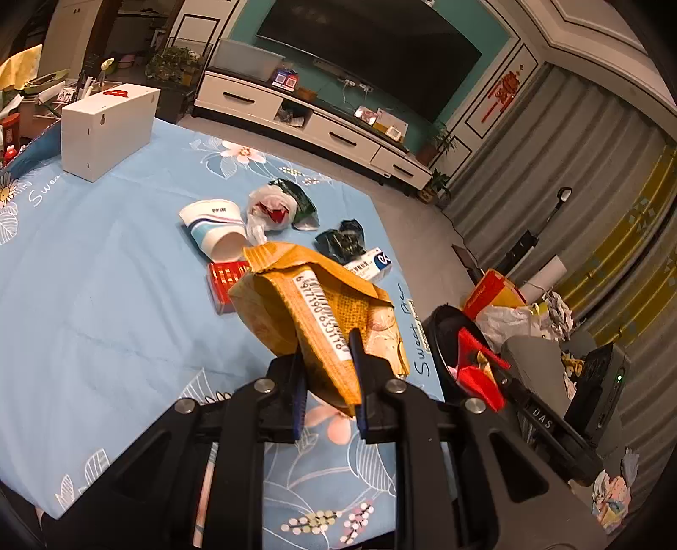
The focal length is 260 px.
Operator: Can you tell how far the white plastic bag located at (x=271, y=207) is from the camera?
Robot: 35.3 cm.
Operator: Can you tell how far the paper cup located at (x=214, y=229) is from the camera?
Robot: 28.2 cm.
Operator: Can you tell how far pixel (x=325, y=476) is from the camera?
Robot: 19.9 cm.
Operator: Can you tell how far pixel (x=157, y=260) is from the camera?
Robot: 26.2 cm.
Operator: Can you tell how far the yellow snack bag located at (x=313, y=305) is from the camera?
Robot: 9.6 cm.
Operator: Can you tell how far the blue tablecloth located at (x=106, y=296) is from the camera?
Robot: 20.0 cm.
